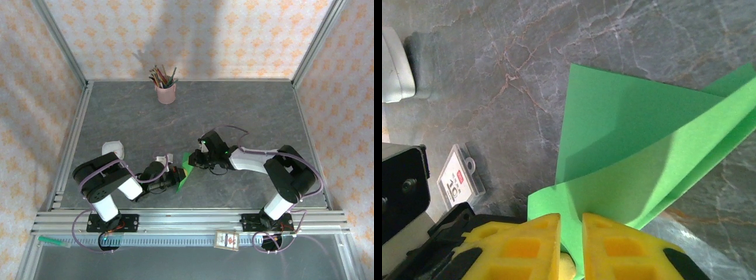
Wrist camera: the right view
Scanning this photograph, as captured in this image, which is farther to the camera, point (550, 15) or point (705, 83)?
point (550, 15)

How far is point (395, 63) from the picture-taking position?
271 millimetres

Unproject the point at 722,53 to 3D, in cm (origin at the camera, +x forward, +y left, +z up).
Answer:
(7.5, -5.0, 2.8)

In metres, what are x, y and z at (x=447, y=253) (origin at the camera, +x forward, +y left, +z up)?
(0.127, 0.070, -0.065)

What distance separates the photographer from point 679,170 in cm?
8.4

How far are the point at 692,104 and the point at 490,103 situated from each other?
0.147 meters

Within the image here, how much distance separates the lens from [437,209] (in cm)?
32.6

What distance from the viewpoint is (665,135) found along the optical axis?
0.088 m

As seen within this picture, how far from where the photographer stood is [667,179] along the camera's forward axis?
0.086 metres

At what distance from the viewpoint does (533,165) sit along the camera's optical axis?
0.155 meters

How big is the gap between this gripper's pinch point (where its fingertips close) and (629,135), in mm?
44

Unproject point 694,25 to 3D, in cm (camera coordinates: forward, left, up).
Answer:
(7.9, -4.3, 3.9)

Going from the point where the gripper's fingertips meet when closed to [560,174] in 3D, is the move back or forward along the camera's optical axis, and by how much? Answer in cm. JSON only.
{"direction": "forward", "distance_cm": 4.4}

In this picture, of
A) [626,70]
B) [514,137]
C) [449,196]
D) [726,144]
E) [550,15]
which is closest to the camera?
[726,144]

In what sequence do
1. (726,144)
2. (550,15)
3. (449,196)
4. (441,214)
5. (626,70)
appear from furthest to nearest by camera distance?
(441,214) > (449,196) > (550,15) > (626,70) > (726,144)

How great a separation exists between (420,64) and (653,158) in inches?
11.78

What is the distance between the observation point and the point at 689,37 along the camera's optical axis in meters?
0.081

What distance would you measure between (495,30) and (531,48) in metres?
0.043

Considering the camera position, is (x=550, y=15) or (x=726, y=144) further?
(x=550, y=15)

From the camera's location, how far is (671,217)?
3.80 inches

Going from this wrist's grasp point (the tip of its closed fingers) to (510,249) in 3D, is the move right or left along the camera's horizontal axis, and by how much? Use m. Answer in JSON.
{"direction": "left", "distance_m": 0.020}

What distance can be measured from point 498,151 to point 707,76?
15.2 cm

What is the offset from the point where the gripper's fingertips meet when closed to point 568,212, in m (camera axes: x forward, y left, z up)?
(0.004, 0.002, 0.003)

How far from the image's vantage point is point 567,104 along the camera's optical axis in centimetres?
12.4

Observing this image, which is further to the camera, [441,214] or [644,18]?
[441,214]
